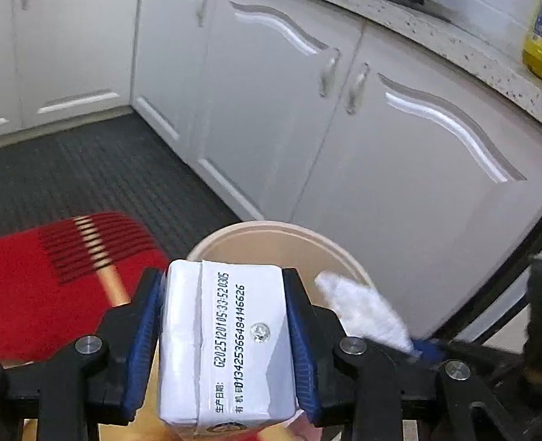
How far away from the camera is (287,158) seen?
0.839 metres

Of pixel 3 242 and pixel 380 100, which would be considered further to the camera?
pixel 380 100

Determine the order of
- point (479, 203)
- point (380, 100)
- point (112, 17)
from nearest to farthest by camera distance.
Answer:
point (479, 203) < point (380, 100) < point (112, 17)

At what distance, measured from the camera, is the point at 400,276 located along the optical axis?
713 millimetres

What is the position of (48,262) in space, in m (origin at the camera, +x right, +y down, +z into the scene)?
(-0.204, 0.043, 0.287)

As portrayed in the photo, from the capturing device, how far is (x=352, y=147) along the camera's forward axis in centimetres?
69.6

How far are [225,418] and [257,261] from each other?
447 millimetres

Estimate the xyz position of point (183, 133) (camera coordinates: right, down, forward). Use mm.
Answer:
(-289, -289, 1143)

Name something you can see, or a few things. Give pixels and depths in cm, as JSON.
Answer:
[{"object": "white milk carton", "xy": [225, 349], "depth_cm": 9.3}, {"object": "red-and-yellow tablecloth", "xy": [50, 279], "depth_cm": 27.7}]

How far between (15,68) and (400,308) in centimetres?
133.7

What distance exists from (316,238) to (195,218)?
621 millimetres

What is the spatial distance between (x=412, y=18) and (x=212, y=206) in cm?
80.8

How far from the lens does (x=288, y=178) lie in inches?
33.85

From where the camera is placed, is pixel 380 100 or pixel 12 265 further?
pixel 380 100

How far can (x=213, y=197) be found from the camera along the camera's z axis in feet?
3.750

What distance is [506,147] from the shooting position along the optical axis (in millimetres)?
473

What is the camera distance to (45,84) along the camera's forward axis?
102.3 centimetres

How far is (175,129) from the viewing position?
1.169 meters
